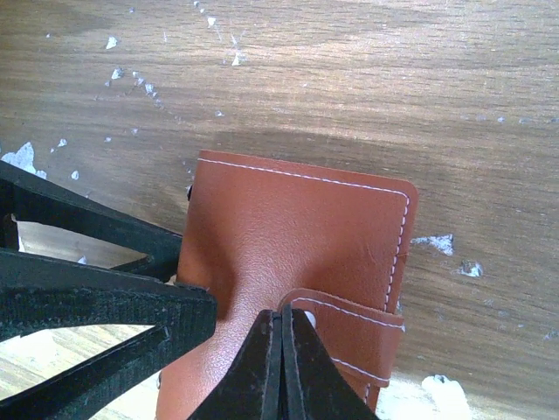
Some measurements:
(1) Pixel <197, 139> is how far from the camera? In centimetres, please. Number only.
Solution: 14.0
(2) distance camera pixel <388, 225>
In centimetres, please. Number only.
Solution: 9.9
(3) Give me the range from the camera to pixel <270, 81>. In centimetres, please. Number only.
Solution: 13.0
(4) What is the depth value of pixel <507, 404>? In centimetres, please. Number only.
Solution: 10.4
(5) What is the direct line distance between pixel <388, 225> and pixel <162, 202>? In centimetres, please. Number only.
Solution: 9.3
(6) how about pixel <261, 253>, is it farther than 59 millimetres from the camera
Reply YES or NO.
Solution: YES
